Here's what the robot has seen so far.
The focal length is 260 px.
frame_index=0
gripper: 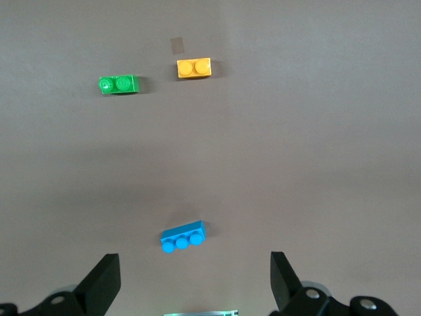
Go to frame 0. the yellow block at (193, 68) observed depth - 47.6 cm
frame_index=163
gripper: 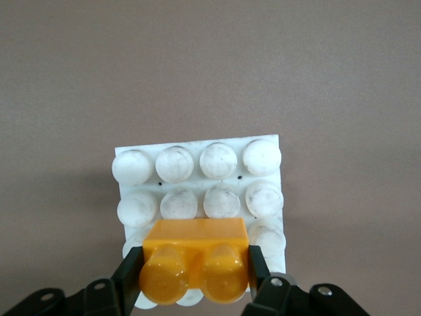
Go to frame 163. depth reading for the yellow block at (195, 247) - 14.4 cm
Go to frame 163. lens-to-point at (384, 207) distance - 20.5 cm
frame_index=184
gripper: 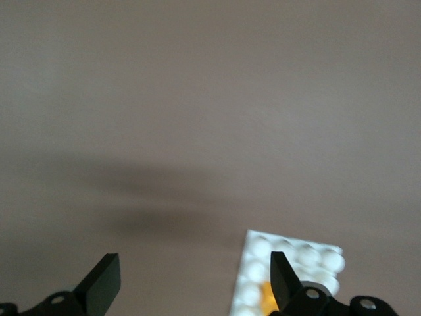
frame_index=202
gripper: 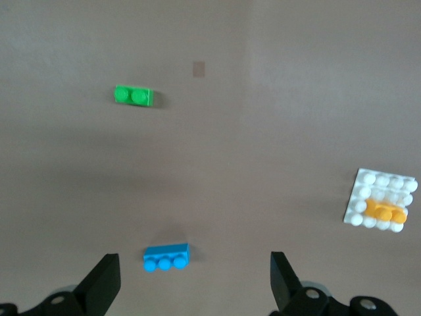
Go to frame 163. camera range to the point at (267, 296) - 10.1 cm
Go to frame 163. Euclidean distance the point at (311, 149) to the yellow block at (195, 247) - 12.0 cm
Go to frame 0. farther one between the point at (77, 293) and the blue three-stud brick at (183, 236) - The blue three-stud brick at (183, 236)
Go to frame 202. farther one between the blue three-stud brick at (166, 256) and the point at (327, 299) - The blue three-stud brick at (166, 256)
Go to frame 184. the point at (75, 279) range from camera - 34.1 cm
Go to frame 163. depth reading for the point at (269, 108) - 19.8 cm
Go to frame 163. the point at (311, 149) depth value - 20.1 cm
